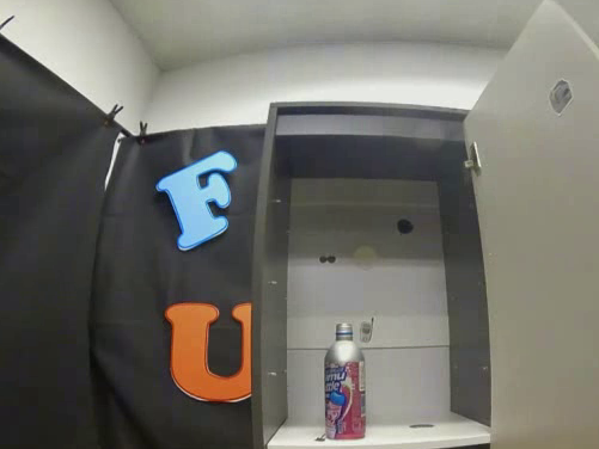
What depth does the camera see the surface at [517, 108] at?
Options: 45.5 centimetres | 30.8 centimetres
45.5 centimetres
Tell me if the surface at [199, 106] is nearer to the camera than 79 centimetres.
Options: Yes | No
No
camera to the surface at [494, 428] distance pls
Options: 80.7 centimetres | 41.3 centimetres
41.3 centimetres
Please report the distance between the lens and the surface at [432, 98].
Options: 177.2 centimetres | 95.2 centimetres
177.2 centimetres
